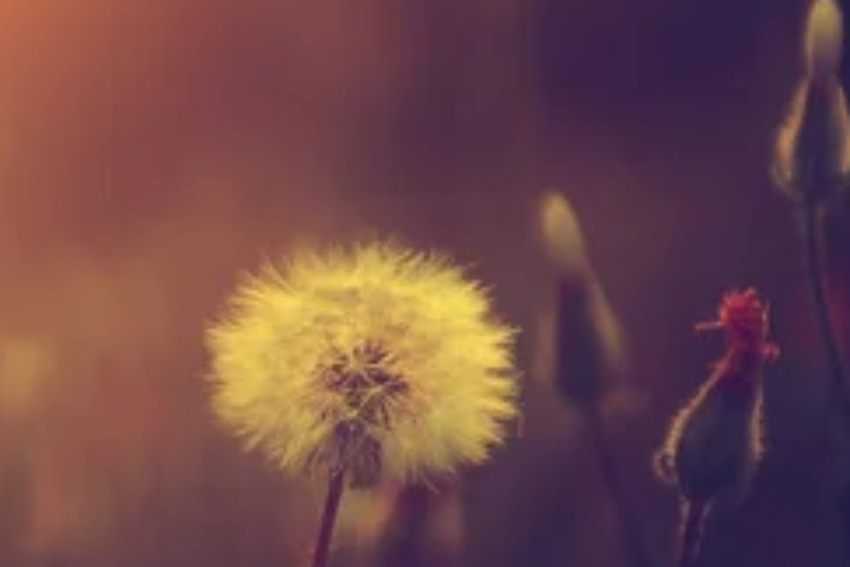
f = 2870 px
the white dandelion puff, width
0.034 m
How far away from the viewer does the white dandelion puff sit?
0.322 m
